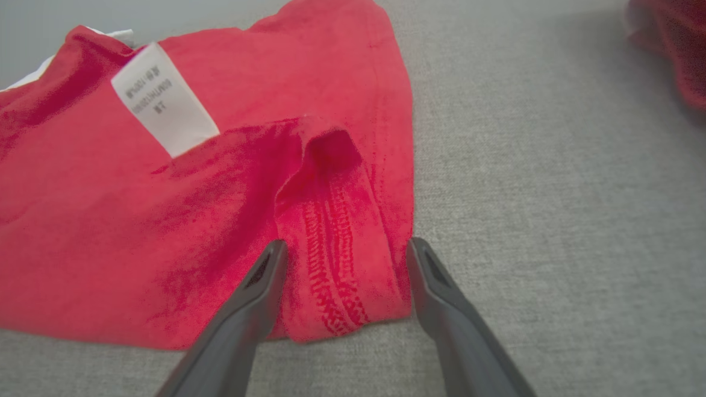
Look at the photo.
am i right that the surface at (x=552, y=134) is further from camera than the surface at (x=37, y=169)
no

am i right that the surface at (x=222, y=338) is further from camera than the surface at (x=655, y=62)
no

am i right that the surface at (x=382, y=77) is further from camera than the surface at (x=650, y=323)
yes

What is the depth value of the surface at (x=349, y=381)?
about 8.7 cm

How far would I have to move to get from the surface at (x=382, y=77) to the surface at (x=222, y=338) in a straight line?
about 14.4 cm

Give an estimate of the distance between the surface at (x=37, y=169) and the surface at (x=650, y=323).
about 29.6 cm

